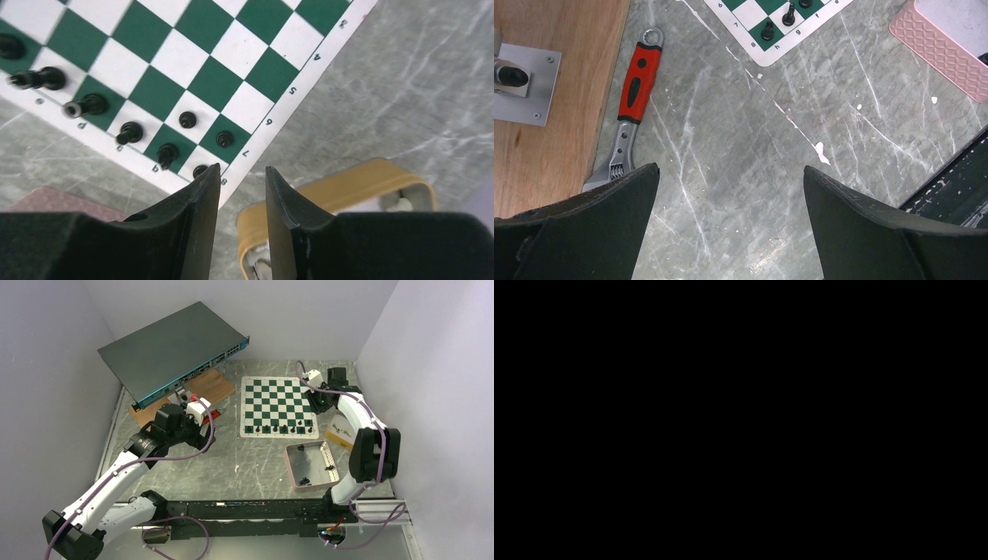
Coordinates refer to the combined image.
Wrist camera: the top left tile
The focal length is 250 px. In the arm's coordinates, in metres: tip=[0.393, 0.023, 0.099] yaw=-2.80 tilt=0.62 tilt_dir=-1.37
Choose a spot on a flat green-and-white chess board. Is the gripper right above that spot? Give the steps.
Flat green-and-white chess board: pixel (156, 89)
Going straight down, the gripper lands at: (235, 132)
Error right in the image: about -0.069 m
Error up in the image: about 0.041 m
Image right, in the arm's axes = (cos(yaw), sin(yaw)) = (cos(-2.80), sin(-2.80)) = (-0.942, -0.335)
Image up, in the arm's axes = (-sin(yaw), cos(yaw)) = (0.335, -0.942)
Move = error right * image right + error up * image up = -0.069 * (-0.942, -0.335) + 0.041 * (0.335, -0.942) = (0.079, -0.016) m
Target = tip + move = (0.393, 0.023) + (0.079, -0.016) = (0.472, 0.007) m
Distance to move = sqrt(0.079^2 + (-0.016)^2) = 0.081 m
Lined up (within 0.02 m)? 0.081 >= 0.02, so no
